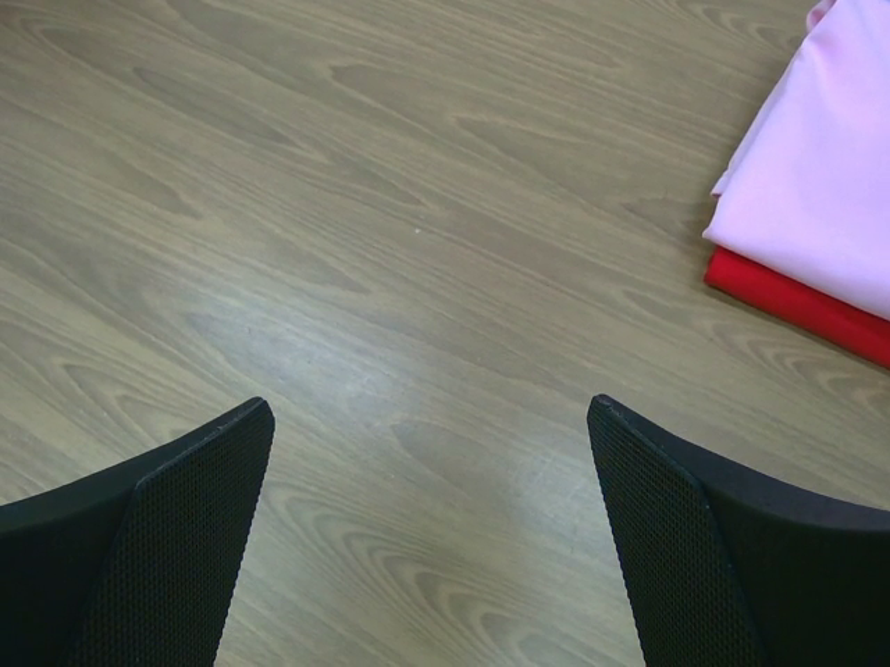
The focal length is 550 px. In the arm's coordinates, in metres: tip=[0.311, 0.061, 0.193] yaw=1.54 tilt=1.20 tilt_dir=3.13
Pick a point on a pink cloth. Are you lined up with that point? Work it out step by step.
Pink cloth: at (804, 184)
Going straight down, the gripper lands at: (453, 470)
Error right in the image ≈ 0.204 m
Error up in the image ≈ 0.149 m
Image right, in the arm's axes = (cos(yaw), sin(yaw)) = (cos(1.54), sin(1.54)) = (0.031, 1.000)
Image up, in the arm's axes = (-sin(yaw), cos(yaw)) = (-1.000, 0.031)
Move = error right × image right + error up × image up = 0.204 × (0.031, 1.000) + 0.149 × (-1.000, 0.031) = (-0.143, 0.209) m
Target = tip + move = (0.311, 0.061) + (-0.143, 0.209) = (0.168, 0.270) m
Length of the move = √((-0.143)² + 0.209²) = 0.253 m
Lined up (within 0.02 m)? 0.253 ≥ 0.02, so no
